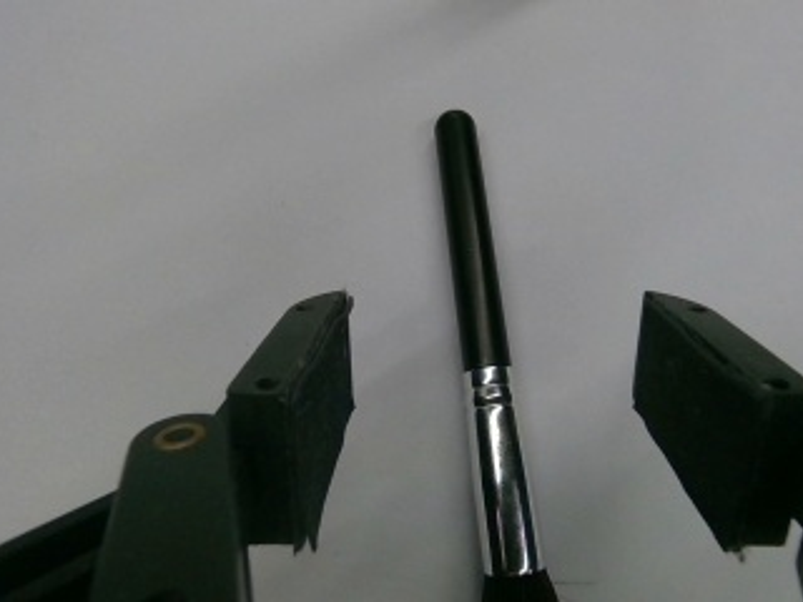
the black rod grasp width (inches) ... 0.4
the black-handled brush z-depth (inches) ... 4.7
